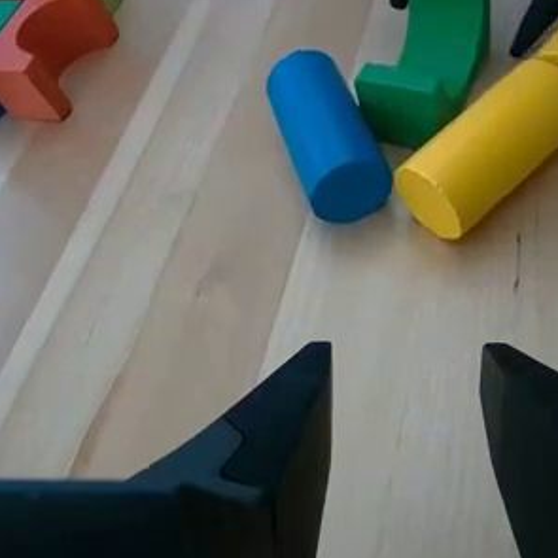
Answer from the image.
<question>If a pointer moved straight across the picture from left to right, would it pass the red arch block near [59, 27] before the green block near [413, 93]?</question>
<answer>Yes.</answer>
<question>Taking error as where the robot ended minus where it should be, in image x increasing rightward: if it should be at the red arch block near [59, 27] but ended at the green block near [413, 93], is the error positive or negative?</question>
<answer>Positive.</answer>
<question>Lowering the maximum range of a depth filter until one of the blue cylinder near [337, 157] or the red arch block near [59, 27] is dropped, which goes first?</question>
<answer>The red arch block.</answer>
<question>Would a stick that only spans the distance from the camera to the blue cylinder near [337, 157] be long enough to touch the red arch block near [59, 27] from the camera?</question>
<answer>No.</answer>
